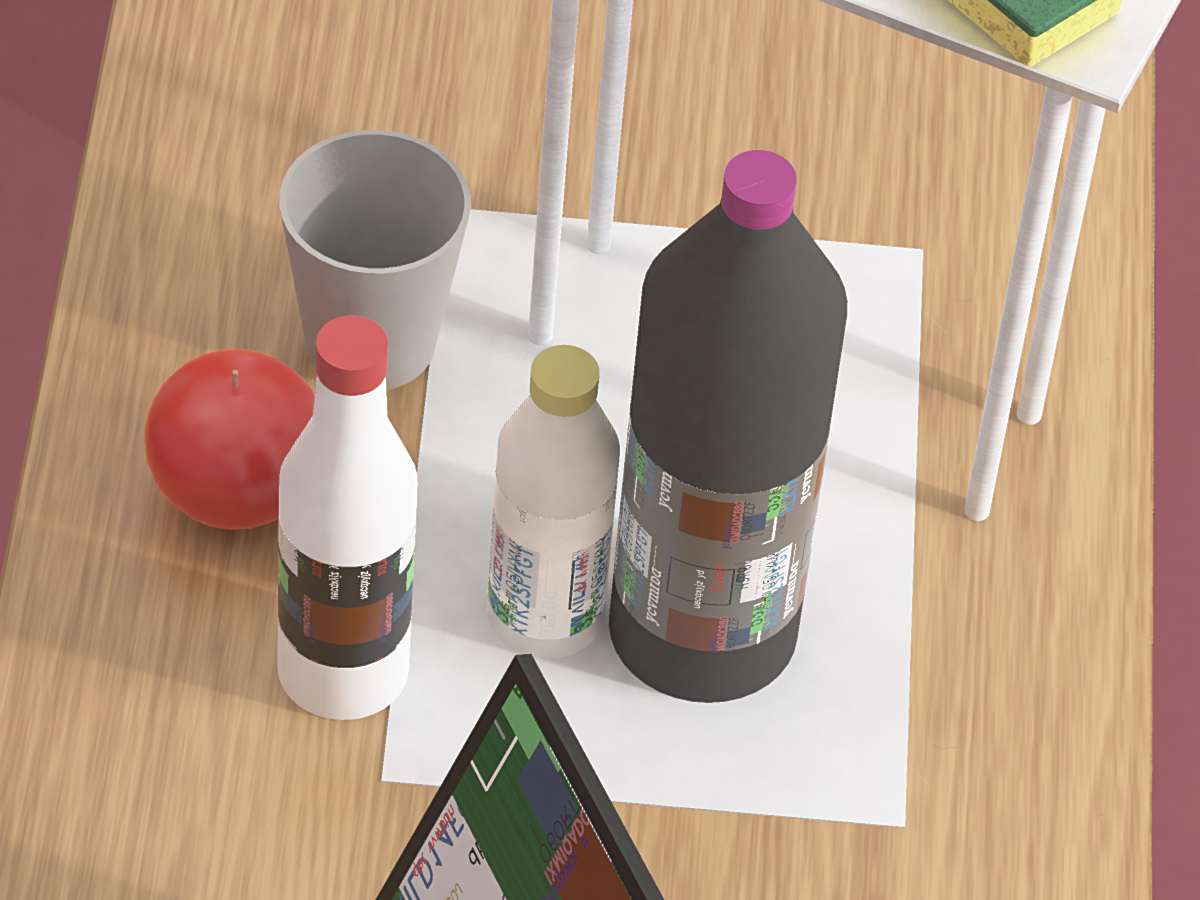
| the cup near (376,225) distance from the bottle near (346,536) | 0.27 m |
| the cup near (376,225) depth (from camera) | 2.28 m |
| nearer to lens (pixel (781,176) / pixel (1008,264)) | pixel (781,176) |
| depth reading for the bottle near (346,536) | 2.05 m |
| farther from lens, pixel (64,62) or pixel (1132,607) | pixel (64,62) |
